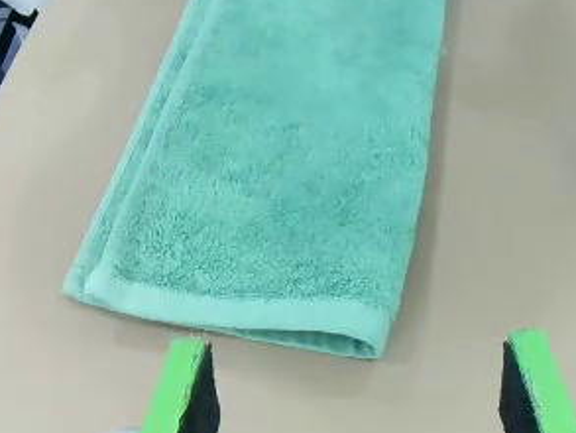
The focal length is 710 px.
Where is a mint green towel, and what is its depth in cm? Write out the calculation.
Position in the image: (282, 146)
Edge pixels: (151, 87), (429, 142)
Size in pixels = sqrt((429 - 151)^2 + (142 - 87)^2) = 283 px
True size ≈ 18.1 cm
Depth = focal length * true size / size in pixels = 710 * 18.1 / 283 = 45.4 cm
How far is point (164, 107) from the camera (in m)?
0.438
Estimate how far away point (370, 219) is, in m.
0.390
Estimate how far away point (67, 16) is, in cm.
49.1
